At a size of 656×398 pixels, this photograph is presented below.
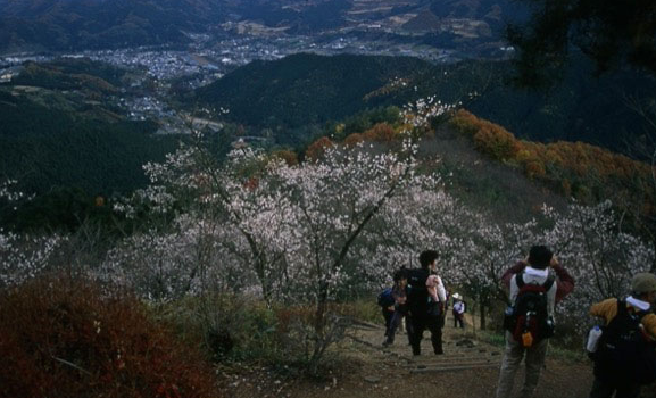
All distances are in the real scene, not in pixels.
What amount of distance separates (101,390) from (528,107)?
66967 mm

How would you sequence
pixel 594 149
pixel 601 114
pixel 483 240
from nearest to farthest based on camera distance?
pixel 483 240, pixel 594 149, pixel 601 114

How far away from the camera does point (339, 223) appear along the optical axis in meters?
14.6

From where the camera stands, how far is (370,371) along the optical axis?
6.12m

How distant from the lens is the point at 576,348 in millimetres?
12697

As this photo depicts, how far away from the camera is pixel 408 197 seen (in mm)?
22989

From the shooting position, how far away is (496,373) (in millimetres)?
6235

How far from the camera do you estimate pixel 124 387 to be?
2837 millimetres

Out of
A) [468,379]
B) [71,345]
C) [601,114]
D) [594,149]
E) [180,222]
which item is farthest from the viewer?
[601,114]

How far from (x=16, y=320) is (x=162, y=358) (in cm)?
92

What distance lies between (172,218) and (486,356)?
58.5 ft

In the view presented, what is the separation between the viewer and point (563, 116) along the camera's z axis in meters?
64.2

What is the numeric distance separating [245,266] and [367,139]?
28.9m

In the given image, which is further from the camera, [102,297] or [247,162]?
[247,162]

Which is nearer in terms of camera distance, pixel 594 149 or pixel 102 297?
pixel 102 297

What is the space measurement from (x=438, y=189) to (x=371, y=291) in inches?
274

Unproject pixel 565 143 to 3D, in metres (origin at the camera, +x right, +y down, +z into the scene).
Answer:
(21.85, -5.03, 47.52)

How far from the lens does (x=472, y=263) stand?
18.3 m

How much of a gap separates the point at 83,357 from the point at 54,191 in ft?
104

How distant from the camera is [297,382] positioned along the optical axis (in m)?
5.77

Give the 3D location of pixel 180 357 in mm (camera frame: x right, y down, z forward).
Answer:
(-982, 1055, 3347)

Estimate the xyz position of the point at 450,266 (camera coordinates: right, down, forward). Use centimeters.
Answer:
(446, 246, 1848)

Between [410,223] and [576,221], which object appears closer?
[576,221]
